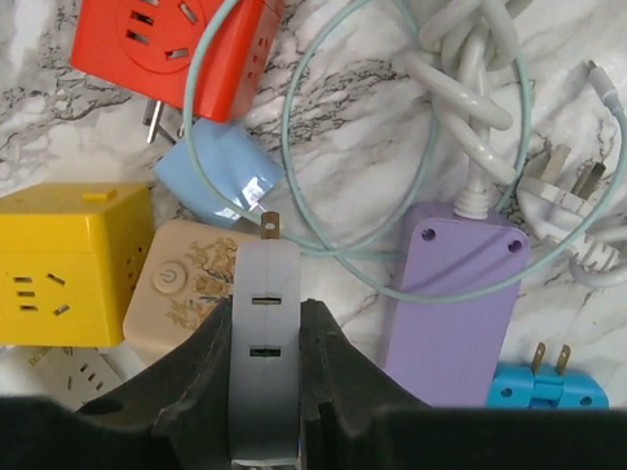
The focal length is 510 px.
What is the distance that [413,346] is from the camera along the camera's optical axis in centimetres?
22.9

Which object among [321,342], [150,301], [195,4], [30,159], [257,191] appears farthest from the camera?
[30,159]

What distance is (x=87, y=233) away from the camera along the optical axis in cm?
19.3

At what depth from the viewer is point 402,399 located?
0.254ft

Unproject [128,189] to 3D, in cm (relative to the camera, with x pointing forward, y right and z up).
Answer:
(23.1, -8.5, 2.1)

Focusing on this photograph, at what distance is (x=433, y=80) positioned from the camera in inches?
7.30

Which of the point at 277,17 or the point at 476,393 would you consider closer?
the point at 277,17

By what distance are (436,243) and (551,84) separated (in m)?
0.09

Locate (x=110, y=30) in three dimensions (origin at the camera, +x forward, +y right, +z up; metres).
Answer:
(0.170, -0.069, 0.069)

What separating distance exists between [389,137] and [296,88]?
0.05m

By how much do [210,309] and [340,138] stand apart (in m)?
0.10

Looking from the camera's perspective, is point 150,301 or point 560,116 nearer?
point 150,301

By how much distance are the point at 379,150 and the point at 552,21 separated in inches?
3.52

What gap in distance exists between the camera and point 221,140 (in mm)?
212

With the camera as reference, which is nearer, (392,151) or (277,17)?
(277,17)

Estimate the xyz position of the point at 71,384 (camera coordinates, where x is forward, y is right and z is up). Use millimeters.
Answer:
(242, -119, -73)

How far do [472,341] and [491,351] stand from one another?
1.1 centimetres

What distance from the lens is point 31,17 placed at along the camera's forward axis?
8.89 inches

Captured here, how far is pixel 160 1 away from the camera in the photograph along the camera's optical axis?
166mm

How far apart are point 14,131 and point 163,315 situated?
0.13 meters

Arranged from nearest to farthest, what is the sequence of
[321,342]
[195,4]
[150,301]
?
[321,342]
[195,4]
[150,301]

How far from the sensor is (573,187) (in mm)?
236

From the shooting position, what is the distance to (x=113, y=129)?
0.24m
